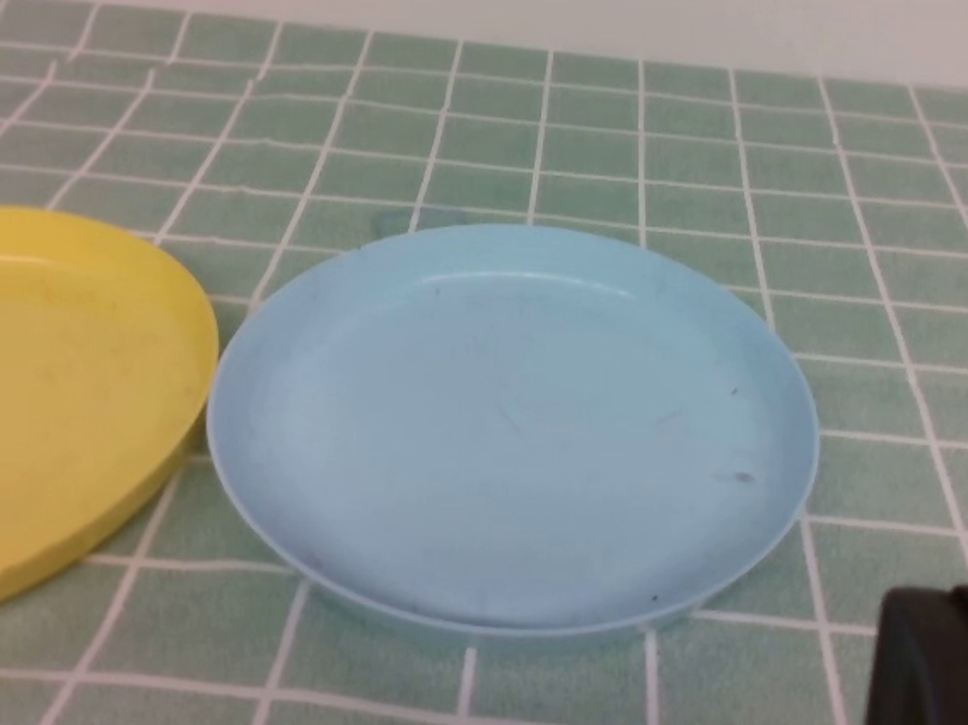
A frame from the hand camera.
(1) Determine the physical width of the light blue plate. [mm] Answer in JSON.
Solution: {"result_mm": 190}
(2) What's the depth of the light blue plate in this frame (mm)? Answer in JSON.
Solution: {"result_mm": 342}
